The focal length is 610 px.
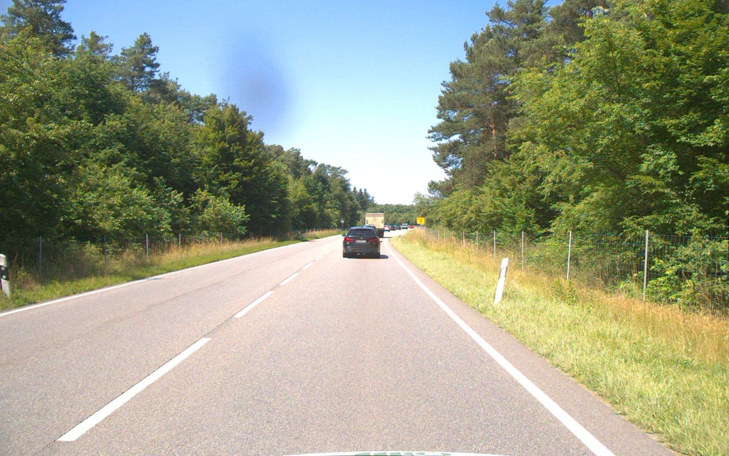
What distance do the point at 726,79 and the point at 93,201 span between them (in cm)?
2814

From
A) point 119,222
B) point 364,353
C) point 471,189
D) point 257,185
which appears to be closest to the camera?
point 364,353

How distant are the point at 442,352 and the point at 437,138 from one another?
2624 inches

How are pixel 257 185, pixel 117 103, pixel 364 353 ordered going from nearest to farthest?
pixel 364 353, pixel 117 103, pixel 257 185

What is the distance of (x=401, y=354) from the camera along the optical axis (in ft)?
24.6

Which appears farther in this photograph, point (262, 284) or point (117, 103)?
point (117, 103)

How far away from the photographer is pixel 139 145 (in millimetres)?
46137

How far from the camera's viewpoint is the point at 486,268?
66.8 ft

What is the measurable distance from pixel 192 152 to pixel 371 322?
43717mm

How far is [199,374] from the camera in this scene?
20.3ft

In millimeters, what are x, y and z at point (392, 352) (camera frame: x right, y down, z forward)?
(270, 1504, 7588)

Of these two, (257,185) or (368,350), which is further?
(257,185)

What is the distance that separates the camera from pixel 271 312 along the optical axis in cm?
1082

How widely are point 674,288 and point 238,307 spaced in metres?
9.77

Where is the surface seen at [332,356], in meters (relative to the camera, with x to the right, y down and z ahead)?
(-0.45, 1.49, 7.28)

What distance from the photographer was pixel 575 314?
1021 cm

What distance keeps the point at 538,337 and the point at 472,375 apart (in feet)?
7.17

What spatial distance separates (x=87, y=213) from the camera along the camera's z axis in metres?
31.7

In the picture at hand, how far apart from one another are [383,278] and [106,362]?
11.8 meters

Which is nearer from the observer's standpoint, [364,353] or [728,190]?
[364,353]

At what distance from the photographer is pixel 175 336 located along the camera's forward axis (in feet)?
27.9

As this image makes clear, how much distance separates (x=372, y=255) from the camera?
31742 mm

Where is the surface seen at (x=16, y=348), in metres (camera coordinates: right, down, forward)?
(-4.36, 1.46, 7.55)
